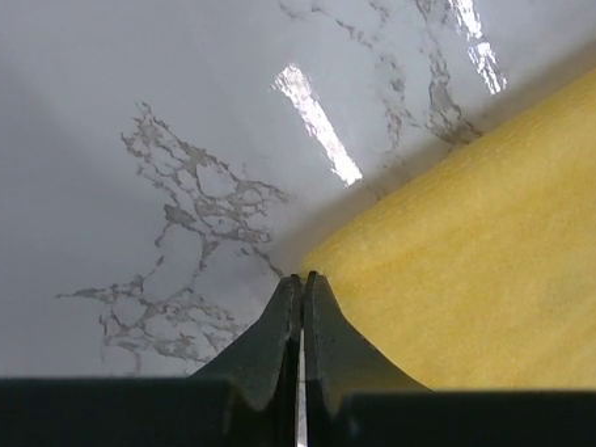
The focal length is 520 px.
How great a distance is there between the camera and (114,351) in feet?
0.495

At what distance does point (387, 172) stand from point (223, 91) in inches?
2.27

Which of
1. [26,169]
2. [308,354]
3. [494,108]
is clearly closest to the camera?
[308,354]

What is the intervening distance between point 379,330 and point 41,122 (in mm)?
115

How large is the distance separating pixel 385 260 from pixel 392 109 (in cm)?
4.7

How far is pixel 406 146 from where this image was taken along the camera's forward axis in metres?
0.163

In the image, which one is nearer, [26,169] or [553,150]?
[26,169]

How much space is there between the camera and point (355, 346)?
0.306 feet

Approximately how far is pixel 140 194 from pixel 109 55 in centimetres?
3.6

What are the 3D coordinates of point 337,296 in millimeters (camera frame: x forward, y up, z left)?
(158, -23, -12)

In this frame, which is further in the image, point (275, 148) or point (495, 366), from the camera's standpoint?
point (495, 366)

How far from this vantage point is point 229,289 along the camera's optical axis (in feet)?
0.516

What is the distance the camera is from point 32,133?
4.98 inches

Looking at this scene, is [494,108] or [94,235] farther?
[494,108]

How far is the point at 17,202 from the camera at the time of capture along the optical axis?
130 millimetres

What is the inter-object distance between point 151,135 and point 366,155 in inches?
2.52

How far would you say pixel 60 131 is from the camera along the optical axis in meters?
0.129

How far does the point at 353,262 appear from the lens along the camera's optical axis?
0.518 feet

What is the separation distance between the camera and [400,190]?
6.52 inches

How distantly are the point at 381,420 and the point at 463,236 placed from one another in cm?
14.7

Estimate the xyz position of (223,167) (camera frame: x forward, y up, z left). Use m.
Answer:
(0.145, 0.016, 0.021)

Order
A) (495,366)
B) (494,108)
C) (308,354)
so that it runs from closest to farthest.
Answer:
1. (308,354)
2. (494,108)
3. (495,366)

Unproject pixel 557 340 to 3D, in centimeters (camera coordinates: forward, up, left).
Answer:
(20.4, -4.7, -10.4)
